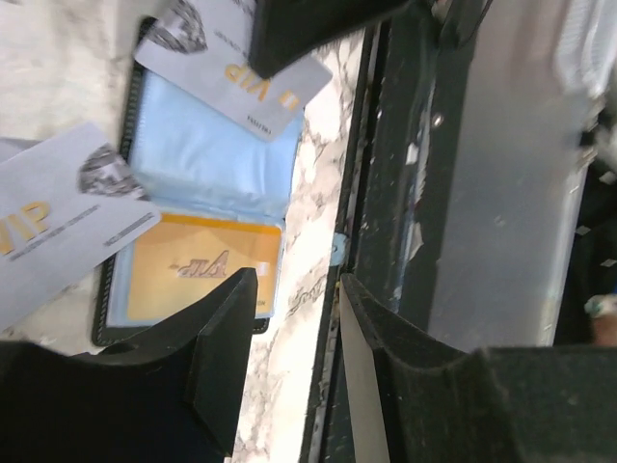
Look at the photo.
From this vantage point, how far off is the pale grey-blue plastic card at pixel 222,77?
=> Somewhere near 7.4 in.
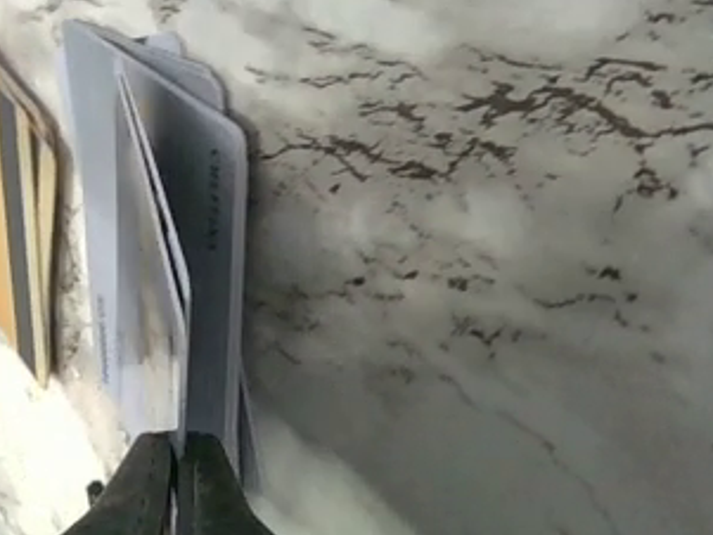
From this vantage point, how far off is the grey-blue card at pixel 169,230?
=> Somewhere near 5.8 in.
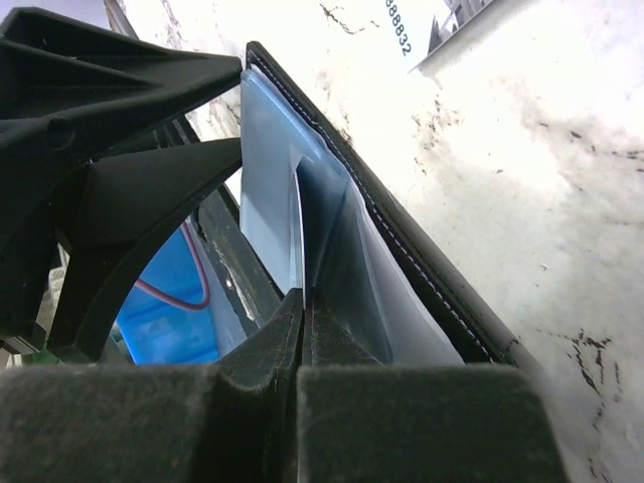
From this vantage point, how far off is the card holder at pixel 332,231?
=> Somewhere near 5.6 in.
